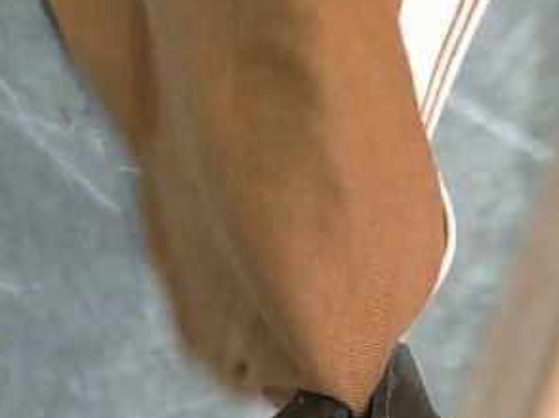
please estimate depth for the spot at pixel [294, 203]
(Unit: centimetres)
14.1
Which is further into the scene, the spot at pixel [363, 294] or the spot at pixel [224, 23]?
spot at pixel [224, 23]
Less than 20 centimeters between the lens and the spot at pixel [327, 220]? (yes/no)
yes
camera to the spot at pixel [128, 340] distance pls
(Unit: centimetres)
28.0
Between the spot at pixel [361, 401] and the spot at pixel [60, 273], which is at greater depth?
spot at pixel [60, 273]
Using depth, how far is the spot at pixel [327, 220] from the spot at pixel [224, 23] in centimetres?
4.9
